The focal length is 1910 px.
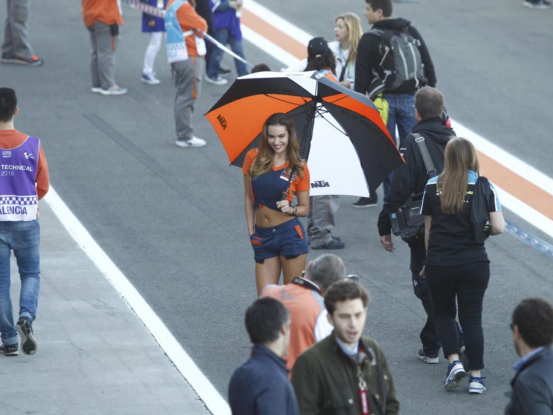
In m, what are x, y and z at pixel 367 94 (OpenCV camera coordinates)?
(1.08, -1.34, 22.55)

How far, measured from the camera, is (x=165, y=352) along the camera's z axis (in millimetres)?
16077

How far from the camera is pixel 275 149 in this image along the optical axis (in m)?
14.8

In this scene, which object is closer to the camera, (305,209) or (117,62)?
(305,209)

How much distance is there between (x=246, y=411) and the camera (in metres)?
9.06

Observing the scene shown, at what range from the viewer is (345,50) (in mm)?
23673

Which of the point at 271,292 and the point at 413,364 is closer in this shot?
the point at 271,292

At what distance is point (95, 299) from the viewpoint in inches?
716

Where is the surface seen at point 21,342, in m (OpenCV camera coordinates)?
(-2.06, 1.09, 15.45)

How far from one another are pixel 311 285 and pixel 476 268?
3451mm

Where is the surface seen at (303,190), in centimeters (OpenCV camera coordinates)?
(21, -14, 1509)

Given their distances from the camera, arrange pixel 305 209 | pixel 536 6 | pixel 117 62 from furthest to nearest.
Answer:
pixel 536 6 > pixel 117 62 > pixel 305 209

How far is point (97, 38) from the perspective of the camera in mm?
30388

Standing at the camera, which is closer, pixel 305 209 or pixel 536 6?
pixel 305 209

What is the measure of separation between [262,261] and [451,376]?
5.65ft

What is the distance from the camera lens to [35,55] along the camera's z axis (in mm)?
34934

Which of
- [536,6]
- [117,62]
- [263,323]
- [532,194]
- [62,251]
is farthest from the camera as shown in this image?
[536,6]

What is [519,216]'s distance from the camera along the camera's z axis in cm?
2335

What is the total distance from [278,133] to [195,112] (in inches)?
607

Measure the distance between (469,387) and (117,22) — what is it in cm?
1701

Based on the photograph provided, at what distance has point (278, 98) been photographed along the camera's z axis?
52.0ft

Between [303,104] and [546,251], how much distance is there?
5348 millimetres

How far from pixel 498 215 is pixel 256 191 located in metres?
1.96
